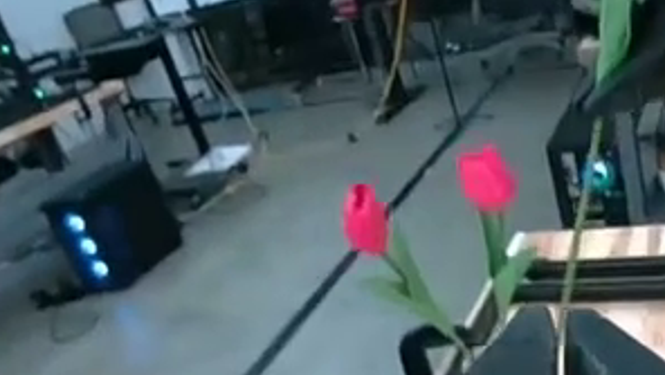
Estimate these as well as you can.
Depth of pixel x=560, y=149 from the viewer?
About 2.398 metres.
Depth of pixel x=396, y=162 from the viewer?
About 4.171 metres.
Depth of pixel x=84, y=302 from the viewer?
About 3.690 metres.
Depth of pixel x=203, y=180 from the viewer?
About 4.466 metres.
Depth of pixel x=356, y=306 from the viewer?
About 2.831 metres.
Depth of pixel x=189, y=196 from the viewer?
About 4.449 metres.
